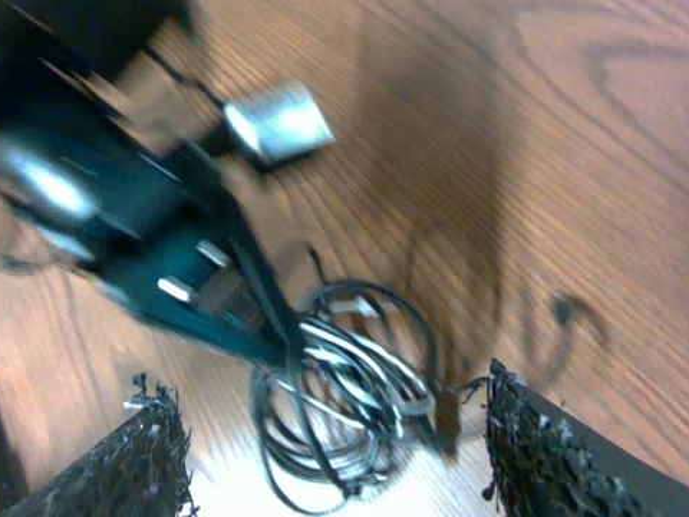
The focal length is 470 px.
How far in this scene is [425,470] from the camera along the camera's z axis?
0.314 m

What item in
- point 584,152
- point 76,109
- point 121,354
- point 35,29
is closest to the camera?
point 35,29

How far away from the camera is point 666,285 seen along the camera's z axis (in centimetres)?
29.3

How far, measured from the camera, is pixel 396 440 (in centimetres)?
32.4

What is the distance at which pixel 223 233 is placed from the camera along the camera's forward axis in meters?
0.197

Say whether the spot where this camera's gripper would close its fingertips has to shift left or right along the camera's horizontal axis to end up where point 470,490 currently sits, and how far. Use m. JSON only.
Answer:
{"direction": "right", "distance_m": 0.085}

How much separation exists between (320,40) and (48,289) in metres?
0.412

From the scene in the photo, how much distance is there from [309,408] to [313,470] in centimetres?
4.4

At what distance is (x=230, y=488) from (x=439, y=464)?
0.554 feet

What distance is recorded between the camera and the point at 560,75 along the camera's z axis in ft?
1.174

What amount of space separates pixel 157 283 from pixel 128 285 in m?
0.011

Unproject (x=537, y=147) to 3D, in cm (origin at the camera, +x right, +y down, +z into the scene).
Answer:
(14.1, -8.2, 34.8)

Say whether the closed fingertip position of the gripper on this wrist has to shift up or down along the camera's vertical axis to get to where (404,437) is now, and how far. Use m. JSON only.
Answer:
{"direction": "down", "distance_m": 0.089}

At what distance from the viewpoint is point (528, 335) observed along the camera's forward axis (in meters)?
0.314

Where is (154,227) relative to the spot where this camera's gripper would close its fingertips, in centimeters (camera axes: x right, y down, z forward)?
(-7.1, -4.7, 8.8)

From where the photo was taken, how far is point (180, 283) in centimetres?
18.9

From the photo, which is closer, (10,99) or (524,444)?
(524,444)

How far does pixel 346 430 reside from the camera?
13.42 inches

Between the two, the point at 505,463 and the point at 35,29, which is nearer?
the point at 505,463

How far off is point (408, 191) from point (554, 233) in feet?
0.369

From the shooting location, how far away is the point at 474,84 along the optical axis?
15.12 inches

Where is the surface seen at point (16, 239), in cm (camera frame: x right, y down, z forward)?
(-42.1, -2.5, 57.2)

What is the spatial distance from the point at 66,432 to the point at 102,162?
386 millimetres

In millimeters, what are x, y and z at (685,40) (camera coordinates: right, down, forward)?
(235, -150, 331)

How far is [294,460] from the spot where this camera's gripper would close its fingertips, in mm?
282

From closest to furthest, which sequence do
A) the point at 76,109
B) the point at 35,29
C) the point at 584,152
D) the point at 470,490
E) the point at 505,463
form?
the point at 505,463, the point at 35,29, the point at 76,109, the point at 470,490, the point at 584,152

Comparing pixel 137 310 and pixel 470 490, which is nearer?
pixel 137 310
